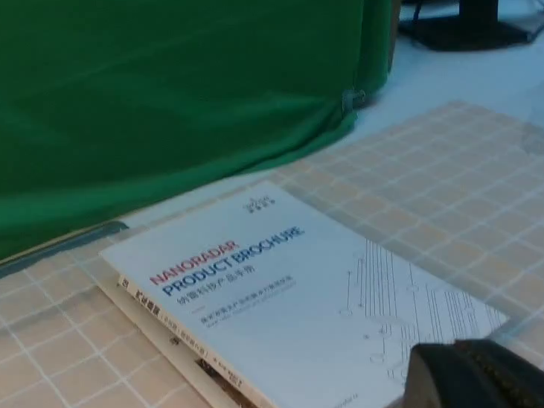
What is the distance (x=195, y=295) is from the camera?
500 mm

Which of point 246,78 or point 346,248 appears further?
point 246,78

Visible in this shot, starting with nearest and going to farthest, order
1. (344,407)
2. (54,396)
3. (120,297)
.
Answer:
1. (344,407)
2. (54,396)
3. (120,297)

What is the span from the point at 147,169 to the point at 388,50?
0.34 meters

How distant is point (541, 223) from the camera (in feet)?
2.20

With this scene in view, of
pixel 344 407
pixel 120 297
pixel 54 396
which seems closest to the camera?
pixel 344 407

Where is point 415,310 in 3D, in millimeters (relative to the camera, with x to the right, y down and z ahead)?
(104, 78, 503)

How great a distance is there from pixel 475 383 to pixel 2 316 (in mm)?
555

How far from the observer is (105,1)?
0.57m

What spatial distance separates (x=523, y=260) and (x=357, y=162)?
0.20 metres

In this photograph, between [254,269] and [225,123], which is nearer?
[254,269]

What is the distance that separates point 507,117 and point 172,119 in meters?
0.42

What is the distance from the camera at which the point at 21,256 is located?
0.65 m

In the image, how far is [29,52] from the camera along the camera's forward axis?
551 mm

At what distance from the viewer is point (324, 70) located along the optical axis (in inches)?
29.47

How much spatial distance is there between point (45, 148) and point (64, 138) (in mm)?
19

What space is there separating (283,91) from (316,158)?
0.08 metres

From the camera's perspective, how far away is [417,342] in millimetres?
475

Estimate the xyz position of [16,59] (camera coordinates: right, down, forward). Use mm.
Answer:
(-213, -120, 547)

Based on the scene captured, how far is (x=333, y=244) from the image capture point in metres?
0.57

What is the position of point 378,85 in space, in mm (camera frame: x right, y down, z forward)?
(126, -142, 828)

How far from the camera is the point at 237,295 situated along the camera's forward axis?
505 millimetres

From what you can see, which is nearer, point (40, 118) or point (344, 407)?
point (344, 407)
